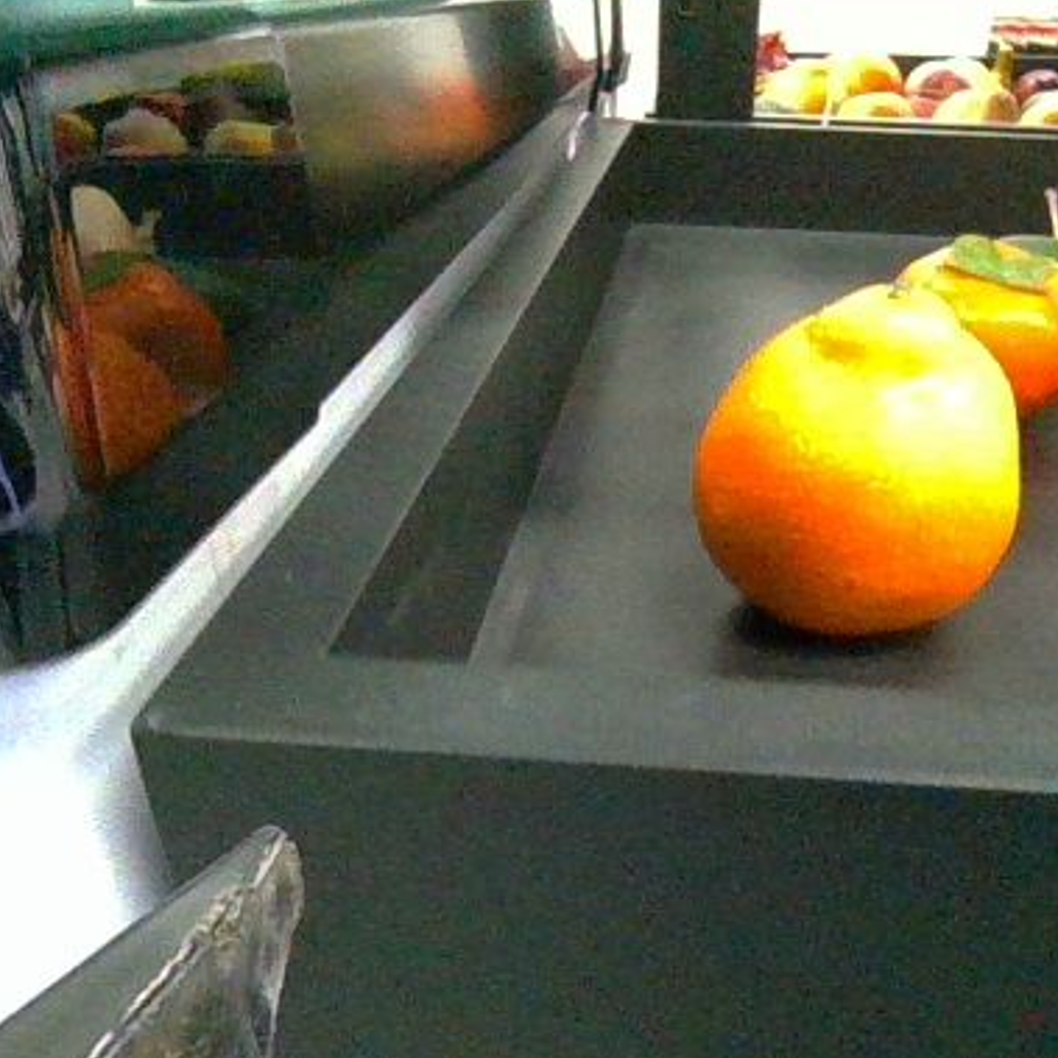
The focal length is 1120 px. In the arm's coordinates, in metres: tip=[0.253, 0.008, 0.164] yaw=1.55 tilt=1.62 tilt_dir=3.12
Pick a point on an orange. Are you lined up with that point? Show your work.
Orange: pixel (861, 464)
Going straight down, the gripper lands: below the picture
Error right in the picture ≈ 0.045 m
Error up in the picture ≈ 0.180 m
Picture right, in the arm's axes = (cos(yaw), sin(yaw)) = (cos(1.55), sin(1.55)) = (0.021, 1.000)
Picture up, in the arm's axes = (-sin(yaw), cos(yaw)) = (-1.000, 0.021)
Move = error right · picture right + error up · picture up = 0.045 · (0.021, 1.000) + 0.180 · (-1.000, 0.021) = (-0.179, 0.049) m
New position = tip + move = (0.253, 0.008) + (-0.179, 0.049) = (0.074, 0.057) m
Length of the move = √((-0.179)² + 0.049²) = 0.186 m
Lined up (within 0.02 m)? 0.186 ≥ 0.02, so no
